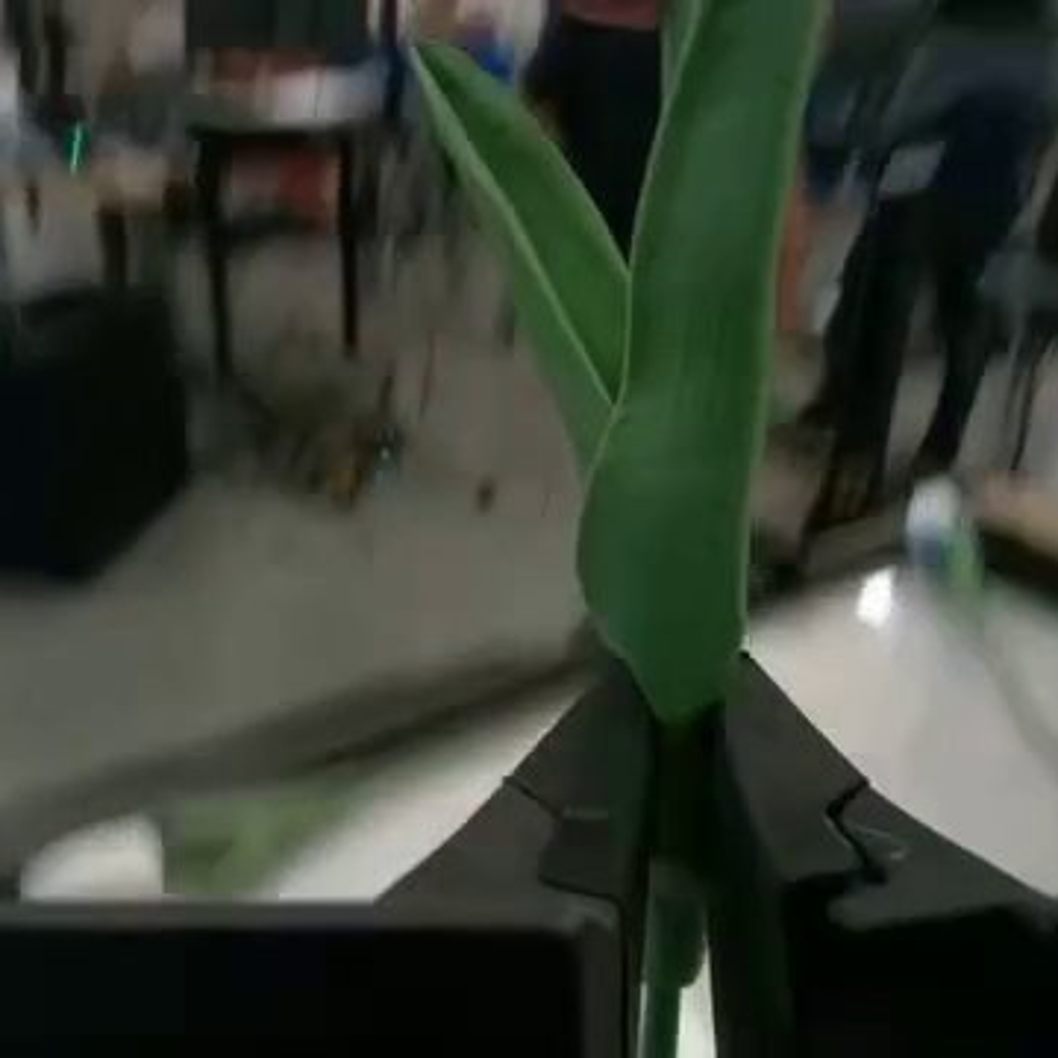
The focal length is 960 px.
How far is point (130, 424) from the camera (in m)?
2.46
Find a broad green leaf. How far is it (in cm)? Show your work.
Pixel: (668, 486)
Edge pixels: (627, 347), (767, 364)
Size in the image = sqrt((767 - 627)^2 + (364 - 347)^2) = 141 px
True size ≈ 1.4 cm
Depth = focal length * true size / size in the image = 960 * 1.4 / 141 = 9.5 cm
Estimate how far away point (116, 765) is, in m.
1.71
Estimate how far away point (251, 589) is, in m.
2.28
